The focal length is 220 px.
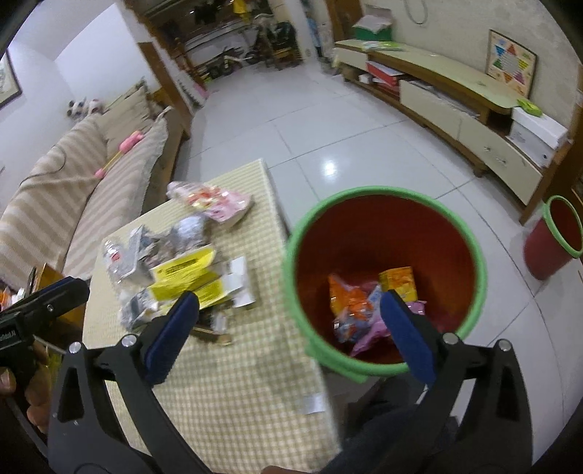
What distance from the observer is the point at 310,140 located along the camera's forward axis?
3.992ft

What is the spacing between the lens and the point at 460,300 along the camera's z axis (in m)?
0.212

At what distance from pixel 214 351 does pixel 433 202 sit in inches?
13.66

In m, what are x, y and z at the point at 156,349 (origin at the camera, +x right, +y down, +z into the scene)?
(-0.052, 0.046, 0.066)

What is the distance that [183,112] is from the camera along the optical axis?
1.876m

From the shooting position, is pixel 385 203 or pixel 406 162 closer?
pixel 385 203

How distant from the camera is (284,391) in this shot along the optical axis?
0.198 m

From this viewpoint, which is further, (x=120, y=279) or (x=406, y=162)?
(x=406, y=162)

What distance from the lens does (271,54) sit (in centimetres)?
232.0

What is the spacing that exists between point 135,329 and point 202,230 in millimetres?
204

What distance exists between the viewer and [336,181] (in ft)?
3.203

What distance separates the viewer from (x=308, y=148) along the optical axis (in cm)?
117.9

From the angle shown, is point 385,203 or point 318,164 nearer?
point 385,203

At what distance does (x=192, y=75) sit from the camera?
8.758 ft

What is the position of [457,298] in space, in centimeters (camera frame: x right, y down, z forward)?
(21.8, 9.1, 22.2)

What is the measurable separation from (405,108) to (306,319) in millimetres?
1386

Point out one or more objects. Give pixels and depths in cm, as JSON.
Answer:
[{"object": "red bin", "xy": [386, 237], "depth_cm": 34.7}]

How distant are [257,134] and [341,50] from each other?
101.7cm
